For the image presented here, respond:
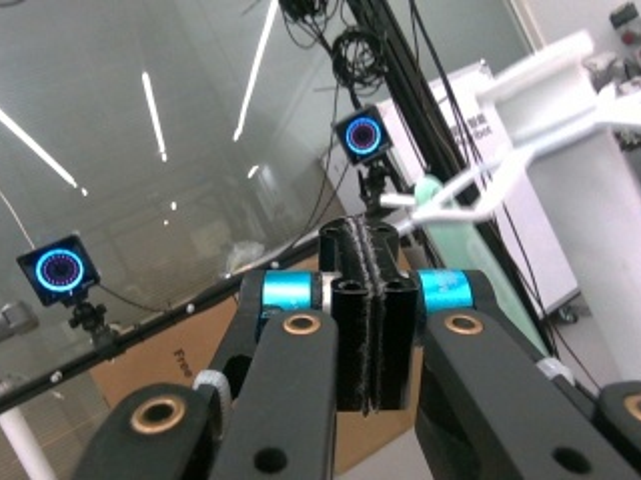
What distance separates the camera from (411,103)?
1.332 m

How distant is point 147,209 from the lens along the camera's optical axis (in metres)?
2.643

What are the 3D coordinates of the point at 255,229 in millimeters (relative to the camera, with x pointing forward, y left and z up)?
(2832, 426, 72)

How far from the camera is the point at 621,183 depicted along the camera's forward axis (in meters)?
0.097

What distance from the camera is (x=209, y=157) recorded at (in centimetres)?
277.7

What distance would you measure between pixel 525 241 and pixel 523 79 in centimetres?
241.6

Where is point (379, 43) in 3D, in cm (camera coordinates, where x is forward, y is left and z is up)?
(125.6, -17.0, 57.1)

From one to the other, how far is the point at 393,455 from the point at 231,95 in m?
2.298

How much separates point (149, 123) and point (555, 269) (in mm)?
2507

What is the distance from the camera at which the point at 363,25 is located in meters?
1.286

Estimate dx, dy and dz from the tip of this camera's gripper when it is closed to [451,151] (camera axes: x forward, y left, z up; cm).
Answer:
(121.9, -39.2, 27.8)

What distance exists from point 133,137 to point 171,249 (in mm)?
728

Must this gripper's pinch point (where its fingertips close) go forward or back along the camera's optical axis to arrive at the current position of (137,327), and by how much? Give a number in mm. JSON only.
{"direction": "forward", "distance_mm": 988}

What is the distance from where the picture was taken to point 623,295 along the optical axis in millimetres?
98

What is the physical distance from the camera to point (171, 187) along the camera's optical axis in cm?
269.6

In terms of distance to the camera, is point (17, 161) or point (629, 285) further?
point (17, 161)

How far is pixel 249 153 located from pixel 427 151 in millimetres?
1726

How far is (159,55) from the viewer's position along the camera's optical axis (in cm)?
271.1

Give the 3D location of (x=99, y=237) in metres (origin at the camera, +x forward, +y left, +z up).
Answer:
(2.548, 1.317, 0.018)

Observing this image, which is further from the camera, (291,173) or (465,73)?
(291,173)

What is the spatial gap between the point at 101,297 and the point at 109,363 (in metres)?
0.729

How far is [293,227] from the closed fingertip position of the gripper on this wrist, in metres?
2.798

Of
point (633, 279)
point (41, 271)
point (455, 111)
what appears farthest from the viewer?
point (455, 111)

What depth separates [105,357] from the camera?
1.071m

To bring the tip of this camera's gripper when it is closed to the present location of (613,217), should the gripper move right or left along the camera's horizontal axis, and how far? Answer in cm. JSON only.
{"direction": "right", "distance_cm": 5.8}

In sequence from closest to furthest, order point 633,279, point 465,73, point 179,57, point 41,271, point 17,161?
point 633,279, point 41,271, point 465,73, point 17,161, point 179,57

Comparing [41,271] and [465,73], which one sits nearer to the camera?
[41,271]
